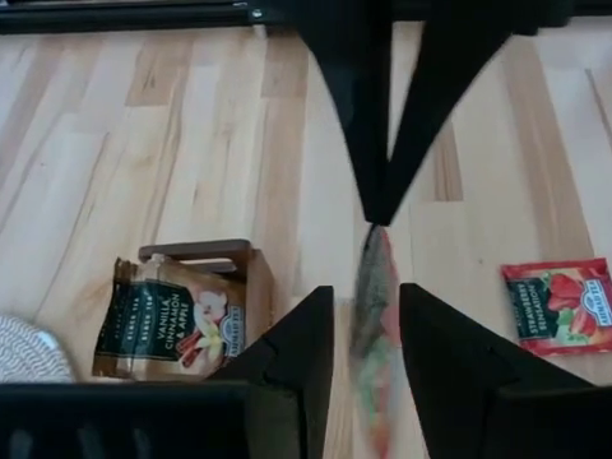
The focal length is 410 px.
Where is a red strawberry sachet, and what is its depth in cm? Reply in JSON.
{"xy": [571, 319], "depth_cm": 27.7}
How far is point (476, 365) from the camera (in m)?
0.064
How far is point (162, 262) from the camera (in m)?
0.241
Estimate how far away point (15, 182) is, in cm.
35.8
